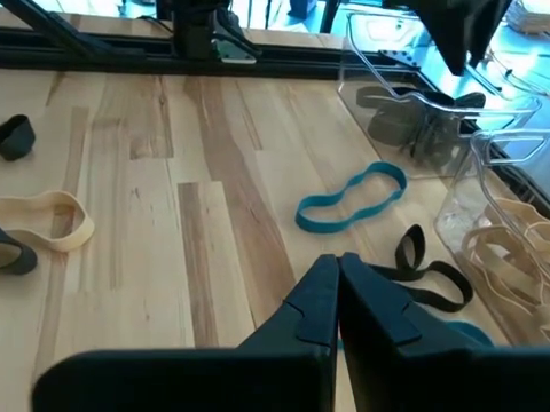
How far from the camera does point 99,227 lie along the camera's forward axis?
0.330 meters

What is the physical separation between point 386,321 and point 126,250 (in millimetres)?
290

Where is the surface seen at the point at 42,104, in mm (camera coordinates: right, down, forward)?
(-259, -114, 437)

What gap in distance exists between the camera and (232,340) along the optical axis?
27.4 cm

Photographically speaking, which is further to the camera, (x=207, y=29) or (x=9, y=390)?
(x=207, y=29)

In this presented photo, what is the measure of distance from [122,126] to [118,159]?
5.9 centimetres

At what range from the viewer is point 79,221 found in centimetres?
32.9

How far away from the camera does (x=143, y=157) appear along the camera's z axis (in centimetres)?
39.9

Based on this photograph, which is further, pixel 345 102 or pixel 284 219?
pixel 345 102

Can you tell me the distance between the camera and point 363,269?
3.56 inches

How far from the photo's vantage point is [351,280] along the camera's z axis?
0.084 meters

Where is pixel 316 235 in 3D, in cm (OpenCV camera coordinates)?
(4.1, 2.8, 35.6)

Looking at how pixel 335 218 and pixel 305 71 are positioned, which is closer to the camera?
pixel 335 218

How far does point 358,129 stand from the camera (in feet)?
1.633

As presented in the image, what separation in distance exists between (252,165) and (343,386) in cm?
24.3

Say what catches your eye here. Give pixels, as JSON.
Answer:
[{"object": "blue band", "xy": [351, 195]}]

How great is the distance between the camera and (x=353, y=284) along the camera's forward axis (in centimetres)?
8.2

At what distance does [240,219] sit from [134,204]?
0.317 ft
